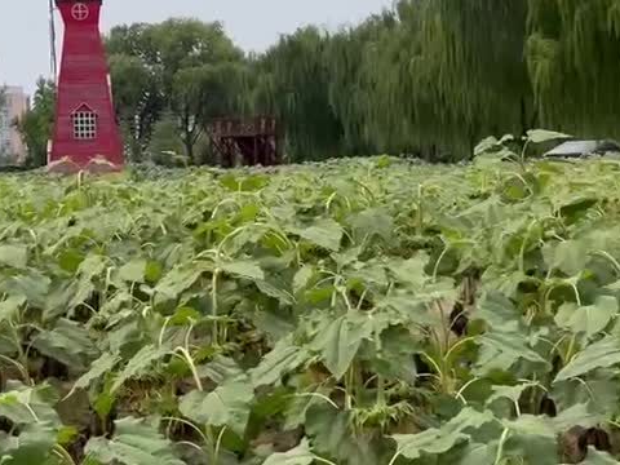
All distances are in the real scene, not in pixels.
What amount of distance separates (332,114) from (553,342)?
101 ft

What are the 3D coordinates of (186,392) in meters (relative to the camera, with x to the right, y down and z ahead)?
(-0.14, 0.19, 1.45)

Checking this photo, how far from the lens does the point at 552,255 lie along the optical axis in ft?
5.44

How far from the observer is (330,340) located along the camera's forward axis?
1254 mm

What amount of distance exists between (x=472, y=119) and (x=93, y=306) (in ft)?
53.8

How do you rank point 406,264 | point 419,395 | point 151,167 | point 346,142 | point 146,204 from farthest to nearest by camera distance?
point 346,142 → point 151,167 → point 146,204 → point 406,264 → point 419,395

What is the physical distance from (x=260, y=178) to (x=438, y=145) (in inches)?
646

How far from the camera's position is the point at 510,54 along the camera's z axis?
1732 cm

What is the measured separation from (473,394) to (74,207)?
6.74 ft

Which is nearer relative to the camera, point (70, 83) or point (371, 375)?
point (371, 375)

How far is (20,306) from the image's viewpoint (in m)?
1.70

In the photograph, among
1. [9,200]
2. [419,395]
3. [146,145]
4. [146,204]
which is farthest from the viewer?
[146,145]

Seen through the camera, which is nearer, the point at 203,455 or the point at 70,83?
the point at 203,455

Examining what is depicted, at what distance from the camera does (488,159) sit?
2562 millimetres

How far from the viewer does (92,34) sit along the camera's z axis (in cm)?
2167

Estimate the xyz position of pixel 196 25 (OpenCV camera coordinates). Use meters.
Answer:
(-4.52, -8.29, 49.86)

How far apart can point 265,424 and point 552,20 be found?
1513 centimetres

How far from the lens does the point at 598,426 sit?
1.24 meters

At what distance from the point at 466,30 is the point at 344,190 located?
14.9 m

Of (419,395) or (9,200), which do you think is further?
(9,200)

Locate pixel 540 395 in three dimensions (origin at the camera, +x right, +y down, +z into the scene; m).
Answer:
(0.25, 0.18, 1.36)

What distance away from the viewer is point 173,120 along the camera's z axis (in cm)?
4909

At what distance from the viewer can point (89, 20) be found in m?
21.7
